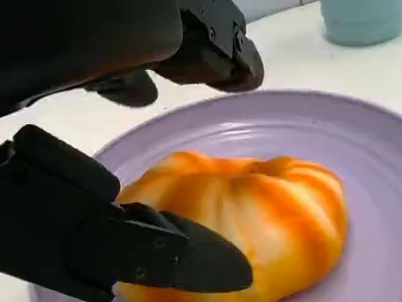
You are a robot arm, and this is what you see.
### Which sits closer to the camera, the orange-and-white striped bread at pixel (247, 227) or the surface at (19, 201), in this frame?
surface at (19, 201)

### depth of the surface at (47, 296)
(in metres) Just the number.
0.163

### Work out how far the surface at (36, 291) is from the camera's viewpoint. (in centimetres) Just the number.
16.2

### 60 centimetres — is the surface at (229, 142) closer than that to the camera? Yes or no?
yes

